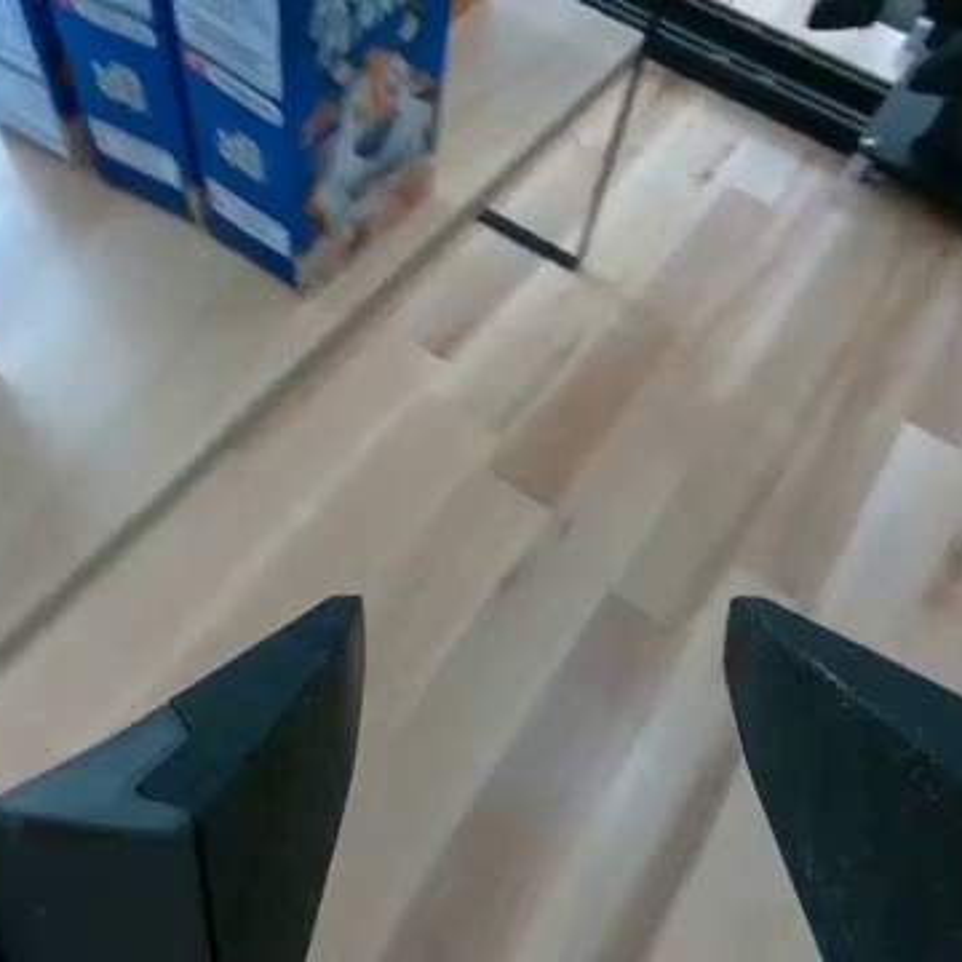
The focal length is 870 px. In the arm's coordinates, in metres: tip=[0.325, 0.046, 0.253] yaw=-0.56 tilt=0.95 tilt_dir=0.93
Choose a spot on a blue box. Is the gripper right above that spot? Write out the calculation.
Blue box: pixel (316, 70)
Spot straight below the gripper: (431, 932)
Gap right in the image ≈ -0.049 m
Gap up in the image ≈ 0.171 m
Image right, in the arm's axes = (cos(yaw), sin(yaw)) = (cos(-0.56), sin(-0.56)) = (0.847, -0.531)
Image up, in the arm's axes = (-sin(yaw), cos(yaw)) = (0.531, 0.847)
Move = gap right × image right + gap up × image up = -0.049 × (0.847, -0.531) + 0.171 × (0.531, 0.847) = (0.049, 0.171) m
New position = tip + move = (0.325, 0.046) + (0.049, 0.171) = (0.374, 0.217) m
Length of the move = √(0.049² + 0.171²) = 0.178 m
Lined up (within 0.02 m)? 0.178 ≥ 0.02, so no
